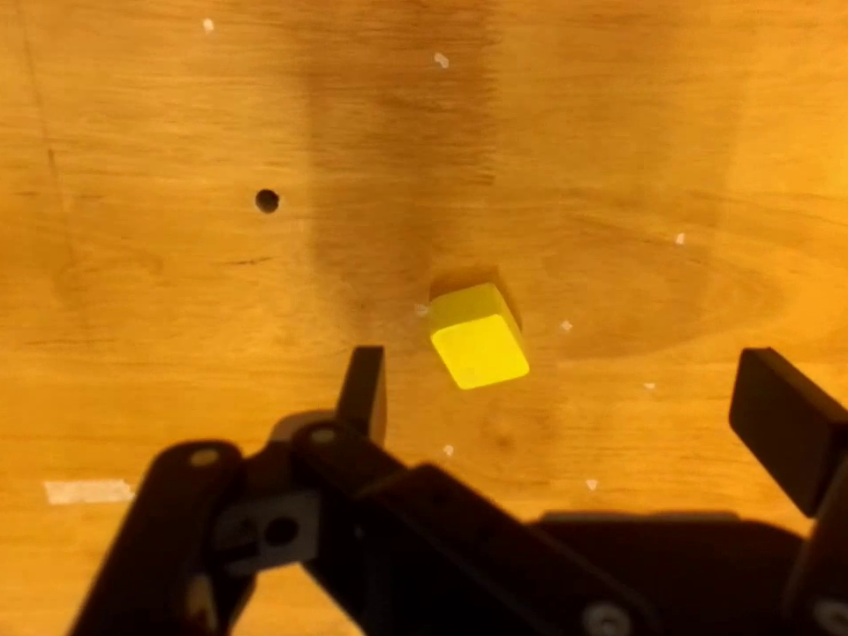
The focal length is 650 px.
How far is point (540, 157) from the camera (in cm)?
25.0
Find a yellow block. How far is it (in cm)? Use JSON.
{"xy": [475, 332], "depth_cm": 24.8}
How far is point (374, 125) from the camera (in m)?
0.24
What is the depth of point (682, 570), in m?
0.09
